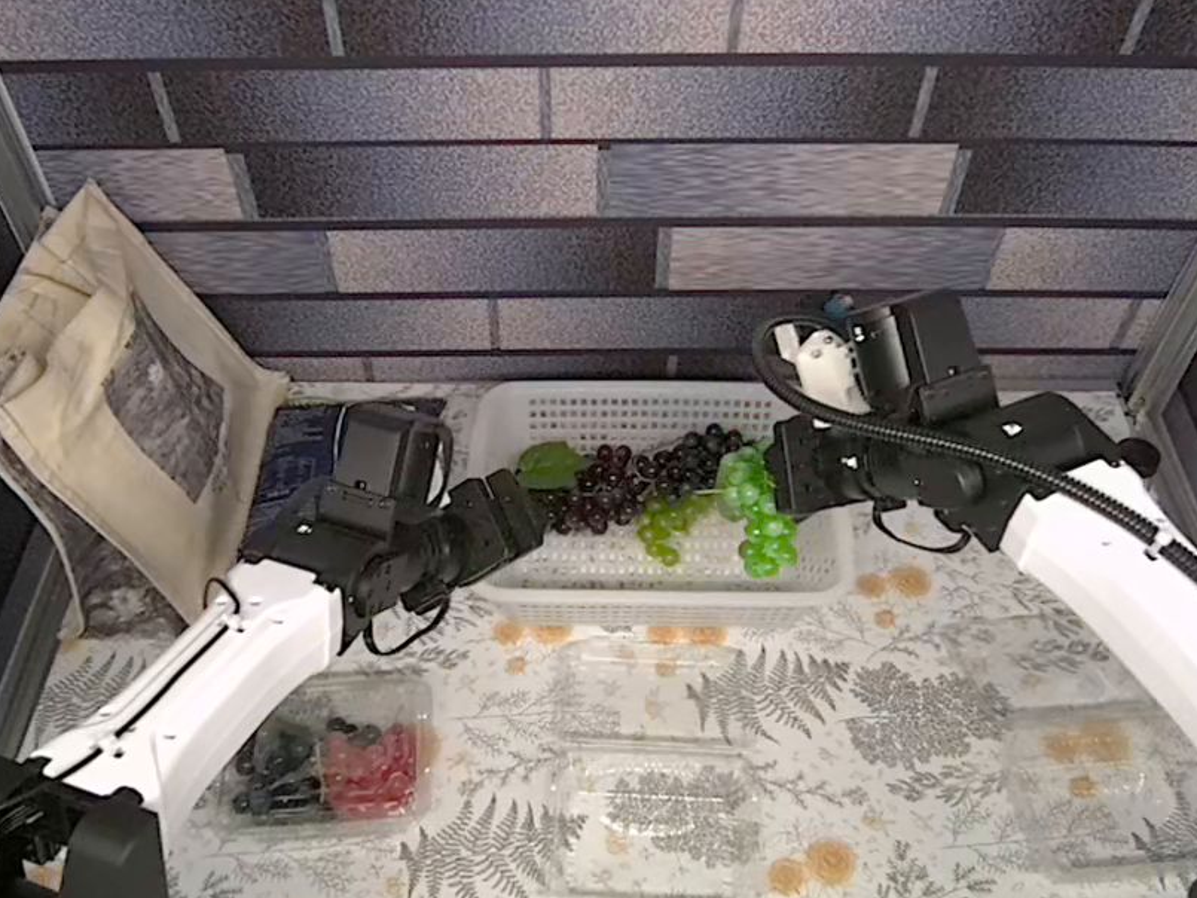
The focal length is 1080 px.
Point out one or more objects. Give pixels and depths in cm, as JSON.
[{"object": "clear plastic clamshell container", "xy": [339, 750], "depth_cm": 88.8}, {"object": "red grape bunch", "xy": [375, 778], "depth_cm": 86.7}, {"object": "dark blue grape bunch", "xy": [280, 766], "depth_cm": 87.9}, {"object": "blue snack bag", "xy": [301, 446], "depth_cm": 112.0}, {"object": "beige canvas tote bag", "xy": [116, 417], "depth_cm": 94.6}]
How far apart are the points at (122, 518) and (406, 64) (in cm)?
47.9
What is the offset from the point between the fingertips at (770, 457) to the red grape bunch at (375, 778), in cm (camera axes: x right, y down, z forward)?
-31.3, 25.8, 3.0
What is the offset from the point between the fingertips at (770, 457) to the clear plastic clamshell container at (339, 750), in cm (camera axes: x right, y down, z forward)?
-34.6, 24.0, 5.1
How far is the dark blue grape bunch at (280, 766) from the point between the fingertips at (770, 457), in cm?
46.8
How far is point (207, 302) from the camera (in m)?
1.169
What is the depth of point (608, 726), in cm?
97.2
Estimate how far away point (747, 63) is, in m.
0.992
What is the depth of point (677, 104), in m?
1.017
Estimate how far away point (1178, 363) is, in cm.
122.0
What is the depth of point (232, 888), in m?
0.881
